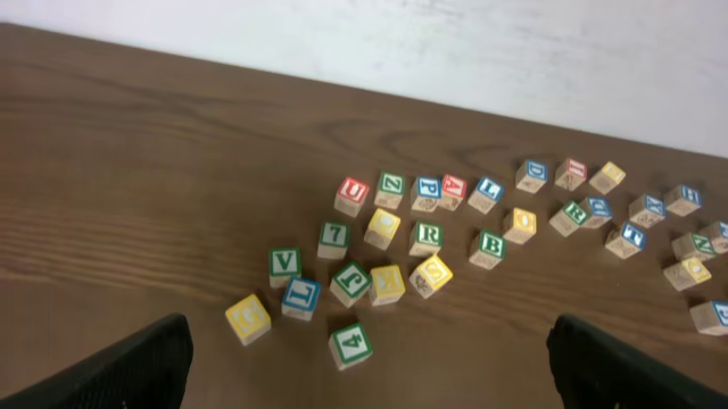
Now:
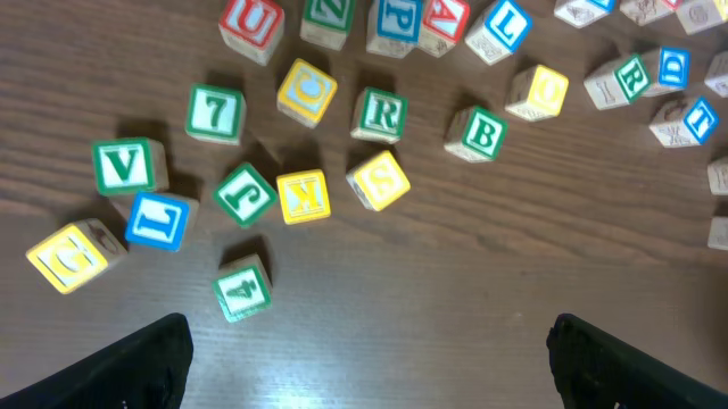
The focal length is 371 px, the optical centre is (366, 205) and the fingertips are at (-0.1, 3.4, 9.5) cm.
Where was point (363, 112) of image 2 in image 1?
[417, 234]
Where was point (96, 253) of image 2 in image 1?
[264, 313]
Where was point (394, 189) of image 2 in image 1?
[443, 276]
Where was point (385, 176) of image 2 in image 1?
[435, 269]
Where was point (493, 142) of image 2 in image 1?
[499, 249]
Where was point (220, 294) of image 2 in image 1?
[337, 344]
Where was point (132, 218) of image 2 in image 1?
[286, 292]
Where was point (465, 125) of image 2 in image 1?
[479, 241]
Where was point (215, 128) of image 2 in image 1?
[335, 242]
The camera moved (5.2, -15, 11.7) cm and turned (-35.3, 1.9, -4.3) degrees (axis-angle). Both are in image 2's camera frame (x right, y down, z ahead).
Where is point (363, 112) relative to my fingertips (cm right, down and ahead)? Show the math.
Same point in image 1: (417, 234)
Lens distortion: small
Corrected for the turn = (417, 234) rotated by (35.3, -1.9, 4.3) degrees = (418, -11)
Parallax in y = -11 - 112 = -123 px
Pixels from centre = -11 - 205 = -216 px
Depth = (focal length * move down - pixels from centre * move ahead) / parallax = (371 * (-15) - (-216) * 11.7) / (-123) = (-5565 - (-2527.2)) / (-123) = -3037.8 / (-123) = 24.7 cm
Right of the camera = (x - centre x) * depth / focal length = (363 - 366) * 24.7 / 371 = -0.2 cm
Down from the camera = (y - centre y) * depth / focal length = (112 - 205) * 24.7 / 371 = -6.2 cm
From the fingertips = (right, down, depth) - fingertips = (-0.2, -6.2, 24.7) - (-0.1, 3.4, 9.5) = (-0.1, -9.6, 15.2) cm
Would closing now pinch that exact spot? no
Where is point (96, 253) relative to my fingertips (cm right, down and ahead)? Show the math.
Same point in image 1: (264, 313)
Lens distortion: small
Corrected for the turn = (264, 313) rotated by (35.3, -1.9, 4.3) degrees = (249, 68)
Parallax in y = 68 - 253 = -185 px
Pixels from centre = 68 - 205 = -137 px
Depth = (focal length * move down - pixels from centre * move ahead) / parallax = (371 * (-15) - (-137) * 11.7) / (-185) = (-5565 - (-1602.9)) / (-185) = -3962.1 / (-185) = 21.4 cm
Right of the camera: about -15.8 cm
Down from the camera: about 2.9 cm
From the fingertips = (right, down, depth) - fingertips = (-15.8, 2.9, 21.4) - (-0.1, 3.4, 9.5) = (-15.7, -0.5, 11.9) cm
Would closing now pinch that exact spot? no
